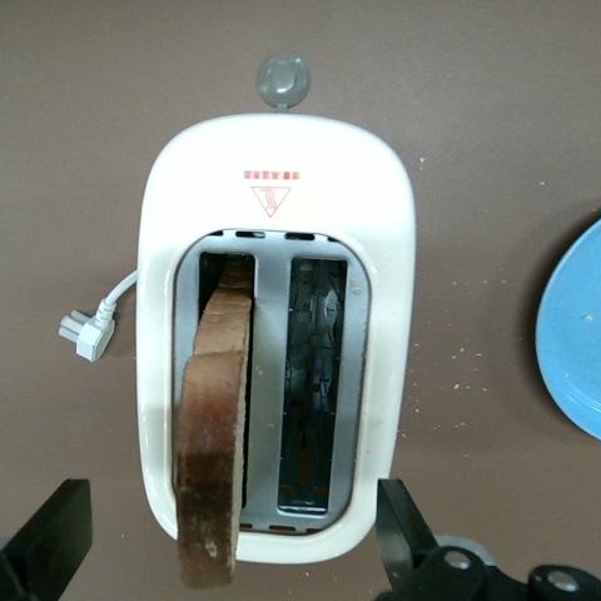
Operator: I'd like to know the vertical offset, gripper frame, from my fingers' line to the bread slice at pixel (209, 460). (Unit: meters) Reply in plain English.
Robot: Nudge it 0.013 meters up.
Operator: Estimate how far the blue plate at pixel (600, 319) sits to the left or right of the gripper tips. (Unit: meters) Reply in plain English.
Robot: I'd say 0.260 meters to the right.
Operator: How far sideways must you move the gripper to be aligned with the bread slice at pixel (209, 460) (meters)? Reply in plain English.
Robot: It comes to 0.008 meters to the left.
